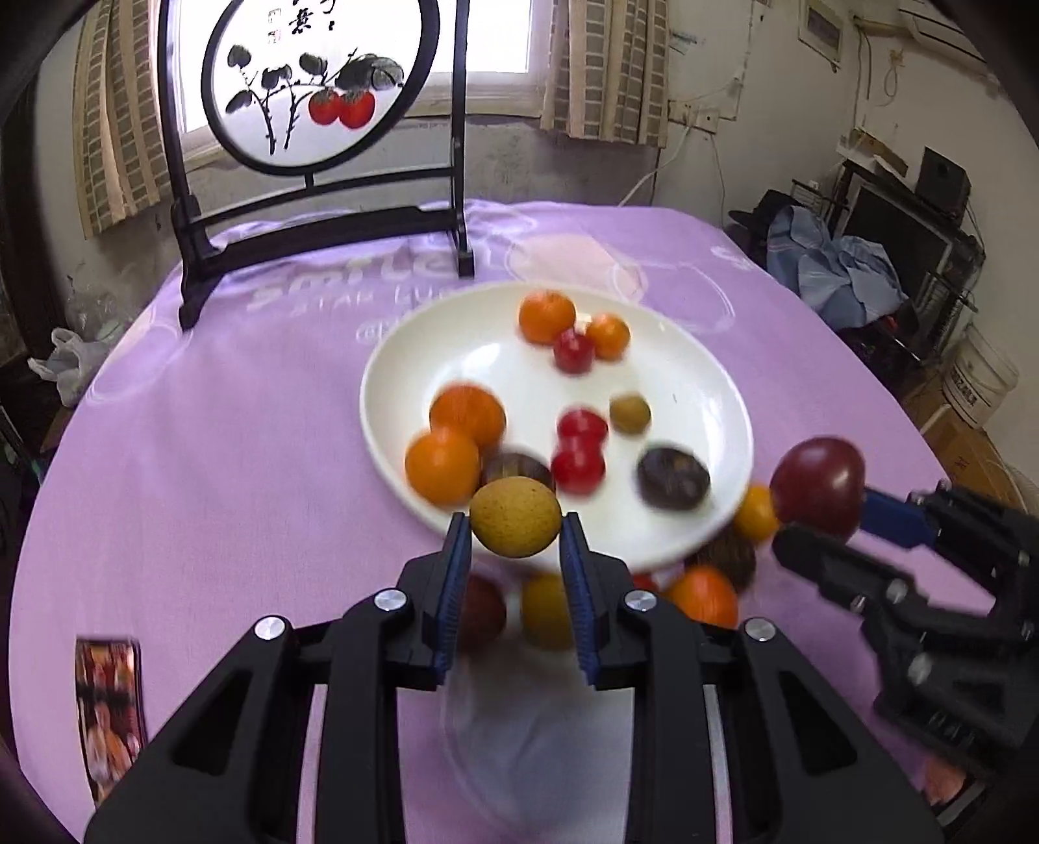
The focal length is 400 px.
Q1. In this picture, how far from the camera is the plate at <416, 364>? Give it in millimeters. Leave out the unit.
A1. 278

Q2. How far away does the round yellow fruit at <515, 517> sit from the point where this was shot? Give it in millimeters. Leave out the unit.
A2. 110

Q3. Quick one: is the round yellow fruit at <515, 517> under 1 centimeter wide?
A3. No.

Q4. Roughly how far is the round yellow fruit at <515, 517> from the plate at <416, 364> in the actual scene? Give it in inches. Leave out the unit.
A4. 7.7

